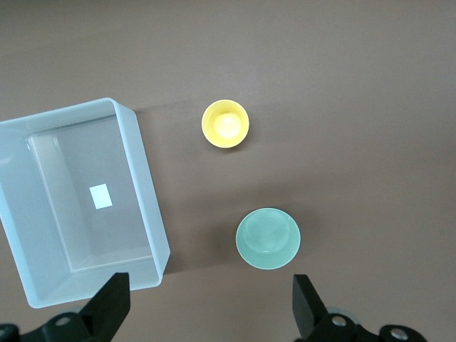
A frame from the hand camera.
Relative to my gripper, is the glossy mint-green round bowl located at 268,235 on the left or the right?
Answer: right
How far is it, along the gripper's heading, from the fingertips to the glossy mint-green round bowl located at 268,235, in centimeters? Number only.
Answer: 38.8
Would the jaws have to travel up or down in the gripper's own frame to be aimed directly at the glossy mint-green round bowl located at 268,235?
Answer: down
